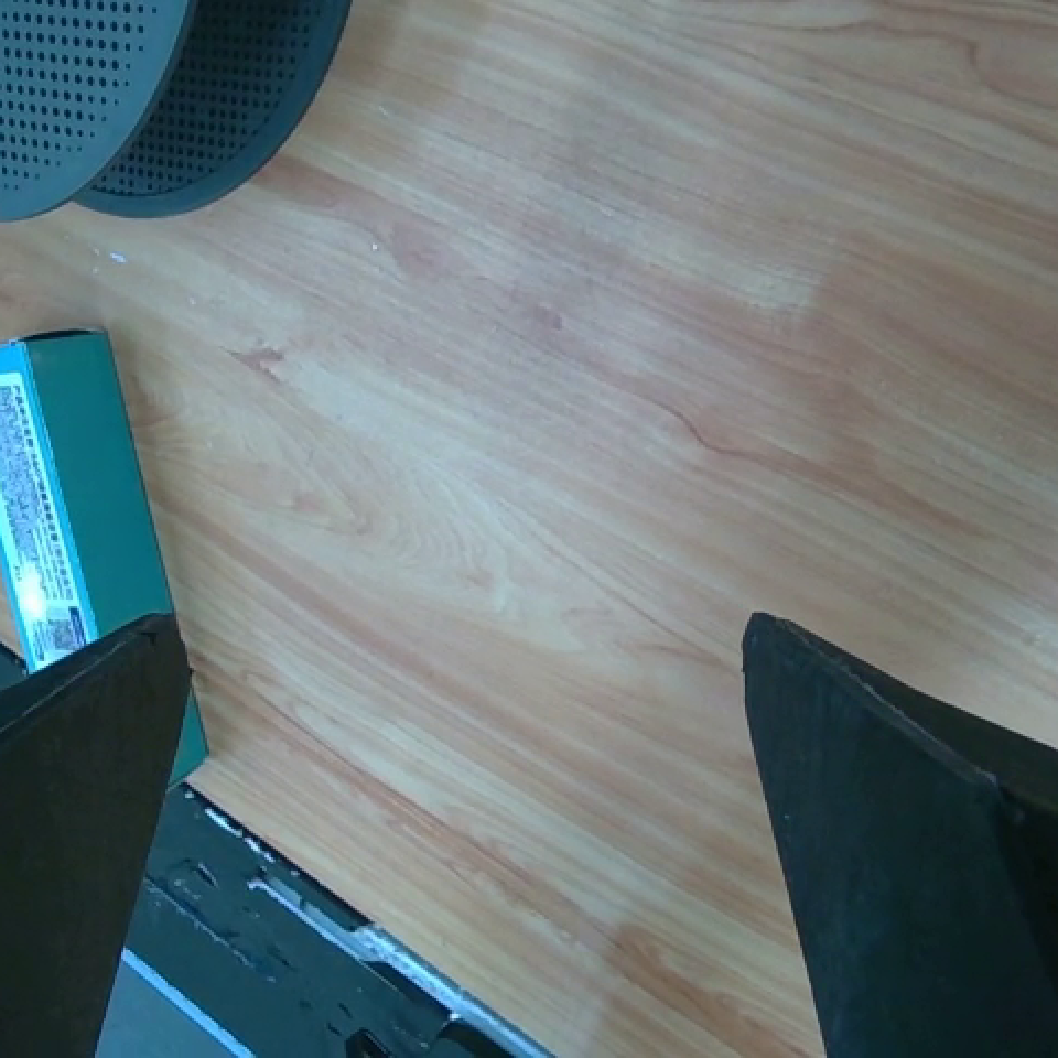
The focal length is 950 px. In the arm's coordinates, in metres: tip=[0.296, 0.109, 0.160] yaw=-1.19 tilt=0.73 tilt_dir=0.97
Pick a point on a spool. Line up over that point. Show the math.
Spool: pixel (47, 91)
Where the gripper would land: (675, 457)
Gap right in the picture ≈ -0.164 m
Gap up in the picture ≈ 0.102 m
Picture right, in the arm's axes = (cos(yaw), sin(yaw)) = (cos(-1.19), sin(-1.19)) = (0.372, -0.928)
Picture up, in the arm's axes = (-sin(yaw), cos(yaw)) = (0.928, 0.372)
Move = gap right × picture right + gap up × picture up = -0.164 × (0.372, -0.928) + 0.102 × (0.928, 0.372) = (0.034, 0.190) m
New position = tip + move = (0.296, 0.109) + (0.034, 0.190) = (0.330, 0.299) m
Length of the move = √(0.034² + 0.190²) = 0.193 m
Lined up already (within 0.02 m)? 0.193 ≥ 0.02, so no
